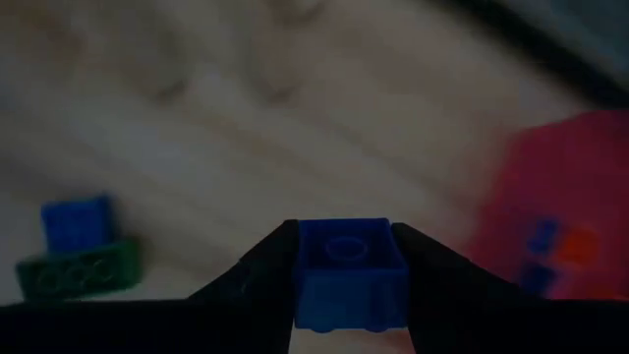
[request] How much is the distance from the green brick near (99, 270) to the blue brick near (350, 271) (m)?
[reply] 0.200 meters.
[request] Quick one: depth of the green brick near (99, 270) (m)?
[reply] 0.208 meters.
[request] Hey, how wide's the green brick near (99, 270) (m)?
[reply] 0.028 meters.
